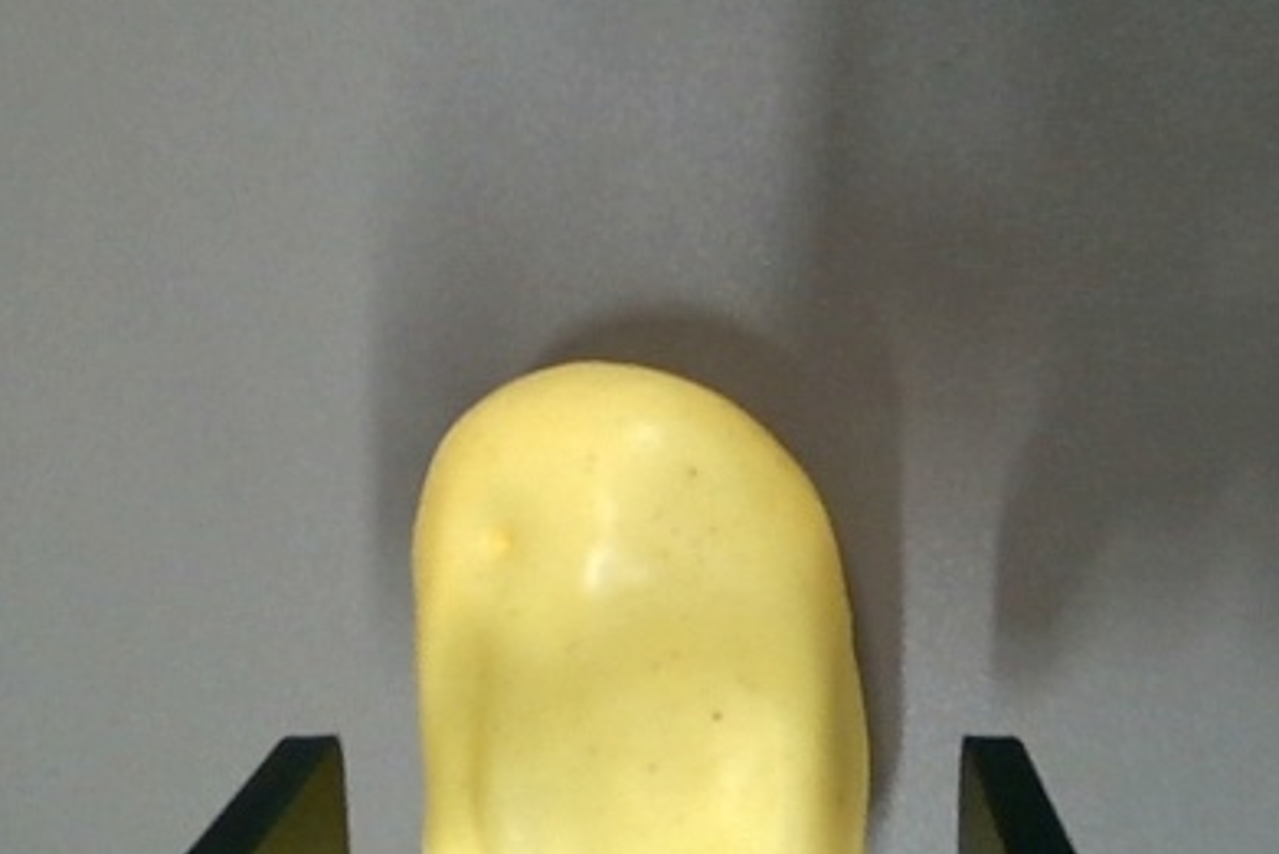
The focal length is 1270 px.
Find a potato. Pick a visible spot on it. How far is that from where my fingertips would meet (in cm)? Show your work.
Where the fingertips would meet: at (653, 837), depth: about 16.4 cm
Potato: at (639, 685), depth: about 15.9 cm
Ahead = object depth - fingertip depth = 15.9 - 16.4 = -0.5 cm
Right of the fingertips: about -0.1 cm
Down from the fingertips: about -2.1 cm
Straight-line distance = sqrt(ahead^2 + right^2 + down^2) = sqrt((-0.5)^2 + (-0.1)^2 + (-2.1)^2) = 2.2 cm
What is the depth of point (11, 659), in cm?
21.6
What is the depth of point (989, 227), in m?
0.167
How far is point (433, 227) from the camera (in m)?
0.185
